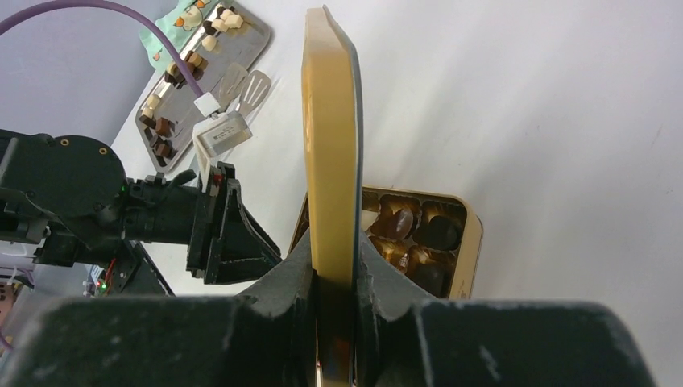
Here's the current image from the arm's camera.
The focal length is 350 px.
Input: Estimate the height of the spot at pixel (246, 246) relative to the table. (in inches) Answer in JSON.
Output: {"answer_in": 4.3}
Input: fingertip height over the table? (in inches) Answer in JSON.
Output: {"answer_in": 8.9}
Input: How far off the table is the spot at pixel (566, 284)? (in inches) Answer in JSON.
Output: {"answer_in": 0.0}
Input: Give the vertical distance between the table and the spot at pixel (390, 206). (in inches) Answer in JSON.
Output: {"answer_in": 1.7}
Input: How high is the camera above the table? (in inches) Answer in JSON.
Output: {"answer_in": 13.7}
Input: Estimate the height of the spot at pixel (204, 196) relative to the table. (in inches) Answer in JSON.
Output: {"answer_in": 6.5}
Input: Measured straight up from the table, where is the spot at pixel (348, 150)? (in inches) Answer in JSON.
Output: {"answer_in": 11.4}
